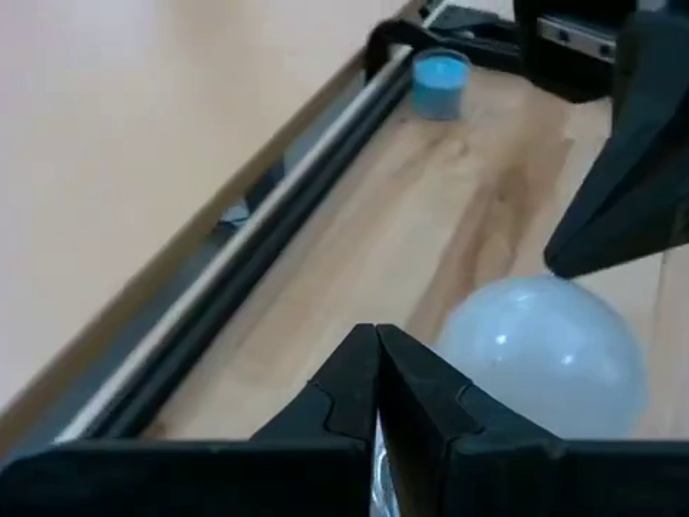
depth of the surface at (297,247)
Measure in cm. 34.0 cm.
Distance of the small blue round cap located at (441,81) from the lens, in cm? 41.5 cm.
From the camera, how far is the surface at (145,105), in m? 0.449 m.
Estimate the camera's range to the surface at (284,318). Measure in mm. 303 mm.
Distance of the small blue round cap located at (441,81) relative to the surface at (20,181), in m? 0.373 m.
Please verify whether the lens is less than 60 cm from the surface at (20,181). Yes.
